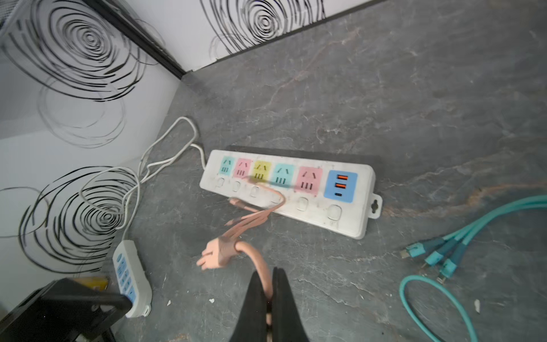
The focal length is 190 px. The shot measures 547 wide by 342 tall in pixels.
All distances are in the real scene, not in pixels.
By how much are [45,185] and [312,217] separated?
72.3 centimetres

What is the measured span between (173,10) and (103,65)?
27.3 cm

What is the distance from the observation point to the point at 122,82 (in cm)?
63.1

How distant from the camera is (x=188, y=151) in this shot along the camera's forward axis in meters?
0.510

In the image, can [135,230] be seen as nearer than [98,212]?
Yes

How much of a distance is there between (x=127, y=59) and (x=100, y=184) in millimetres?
393

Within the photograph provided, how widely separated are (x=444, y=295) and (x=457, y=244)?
45 millimetres

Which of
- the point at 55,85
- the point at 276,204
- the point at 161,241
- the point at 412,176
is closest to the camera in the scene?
the point at 412,176

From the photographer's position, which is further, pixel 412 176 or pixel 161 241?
pixel 161 241

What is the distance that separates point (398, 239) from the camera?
0.205 metres

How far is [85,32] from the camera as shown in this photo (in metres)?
0.553

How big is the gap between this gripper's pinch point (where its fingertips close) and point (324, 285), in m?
0.172

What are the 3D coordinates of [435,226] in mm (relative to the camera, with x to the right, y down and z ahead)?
(169, 53, 192)

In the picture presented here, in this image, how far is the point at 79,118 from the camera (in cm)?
56.1

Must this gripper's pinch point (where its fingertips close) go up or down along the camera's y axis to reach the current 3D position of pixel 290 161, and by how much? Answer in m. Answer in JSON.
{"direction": "up", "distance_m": 0.062}

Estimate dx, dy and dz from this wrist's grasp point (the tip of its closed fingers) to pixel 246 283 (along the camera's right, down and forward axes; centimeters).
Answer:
(-3.1, 11.0, 19.4)

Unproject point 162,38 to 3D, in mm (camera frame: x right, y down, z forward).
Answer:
(-358, -419, 655)

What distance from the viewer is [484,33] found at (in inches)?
8.76

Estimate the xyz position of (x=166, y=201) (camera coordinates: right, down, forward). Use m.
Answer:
(-0.258, 0.076, 0.490)

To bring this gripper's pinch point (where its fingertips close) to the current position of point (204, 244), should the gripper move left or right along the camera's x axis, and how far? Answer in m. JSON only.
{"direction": "left", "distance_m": 0.119}

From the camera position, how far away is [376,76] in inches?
11.06

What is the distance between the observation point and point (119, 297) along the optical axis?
0.589 feet

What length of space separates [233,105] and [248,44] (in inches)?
8.28

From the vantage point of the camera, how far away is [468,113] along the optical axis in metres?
0.207

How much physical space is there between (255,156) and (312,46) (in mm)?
240

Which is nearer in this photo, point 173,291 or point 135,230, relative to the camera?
point 173,291

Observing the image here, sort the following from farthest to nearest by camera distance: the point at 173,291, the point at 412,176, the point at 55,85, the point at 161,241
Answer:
1. the point at 55,85
2. the point at 161,241
3. the point at 173,291
4. the point at 412,176
